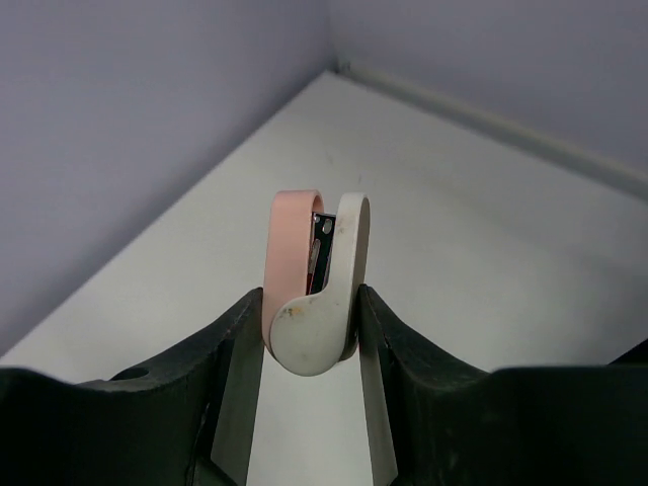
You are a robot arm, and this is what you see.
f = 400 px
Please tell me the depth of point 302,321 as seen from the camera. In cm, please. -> 13.0 cm
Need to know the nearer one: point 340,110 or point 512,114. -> point 512,114
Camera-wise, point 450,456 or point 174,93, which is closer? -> point 450,456
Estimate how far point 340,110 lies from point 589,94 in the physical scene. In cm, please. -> 29.1 cm
